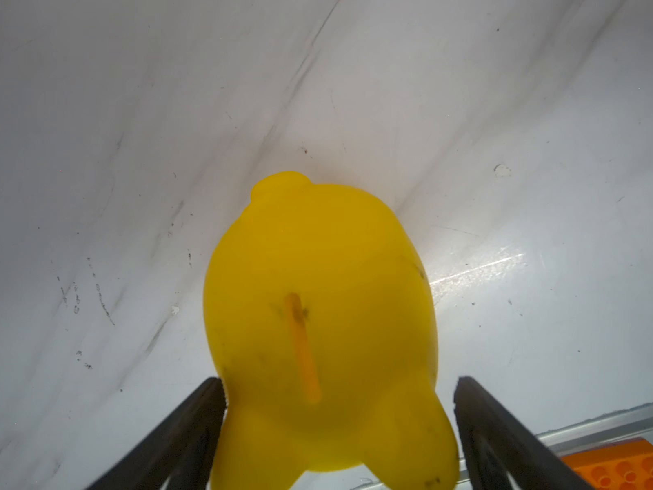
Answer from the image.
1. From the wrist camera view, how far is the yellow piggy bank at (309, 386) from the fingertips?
Around 1.7 centimeters to the yellow piggy bank at (309, 386).
